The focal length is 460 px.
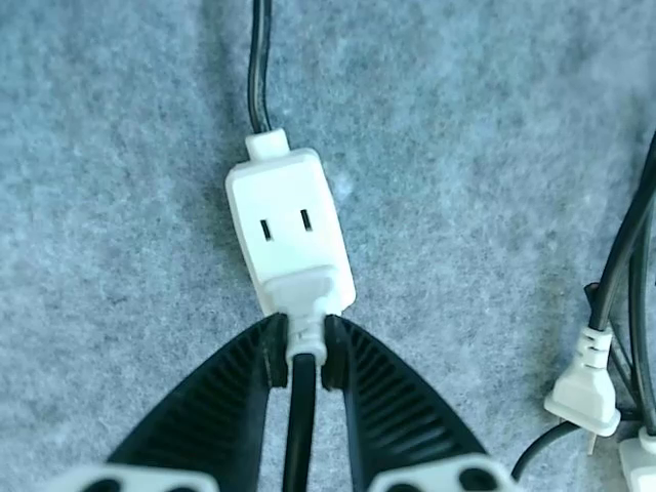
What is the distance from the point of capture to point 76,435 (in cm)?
16.7

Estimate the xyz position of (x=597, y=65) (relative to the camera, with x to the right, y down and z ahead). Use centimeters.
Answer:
(8.0, -5.6, 14.3)

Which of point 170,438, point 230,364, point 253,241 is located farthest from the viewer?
point 253,241

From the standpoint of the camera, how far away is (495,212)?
15.5 cm

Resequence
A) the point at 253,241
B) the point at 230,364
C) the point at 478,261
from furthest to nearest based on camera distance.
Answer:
the point at 478,261 > the point at 253,241 > the point at 230,364

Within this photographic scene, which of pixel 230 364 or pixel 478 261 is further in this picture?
pixel 478 261

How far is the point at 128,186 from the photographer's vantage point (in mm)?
141

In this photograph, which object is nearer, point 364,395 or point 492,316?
point 364,395

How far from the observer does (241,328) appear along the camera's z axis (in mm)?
160

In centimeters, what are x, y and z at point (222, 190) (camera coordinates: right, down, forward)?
(-3.6, -1.8, 14.4)

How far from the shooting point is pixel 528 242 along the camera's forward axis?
16.0 centimetres

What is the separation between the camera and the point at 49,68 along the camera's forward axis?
12.9cm

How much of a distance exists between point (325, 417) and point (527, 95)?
13.2 centimetres

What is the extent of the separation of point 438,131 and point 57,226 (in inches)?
4.76

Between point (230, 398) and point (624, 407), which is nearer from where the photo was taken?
point (230, 398)

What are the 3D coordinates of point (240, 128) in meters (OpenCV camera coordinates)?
(-0.029, -0.035, 0.139)

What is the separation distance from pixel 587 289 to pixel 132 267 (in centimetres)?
15.3

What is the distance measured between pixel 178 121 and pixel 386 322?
0.095 m

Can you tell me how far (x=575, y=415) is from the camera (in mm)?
169

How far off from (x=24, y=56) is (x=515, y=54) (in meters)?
0.141

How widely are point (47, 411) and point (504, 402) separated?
0.168 meters

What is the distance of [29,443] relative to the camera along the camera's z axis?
167 millimetres

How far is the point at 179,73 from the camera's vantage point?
0.133 metres
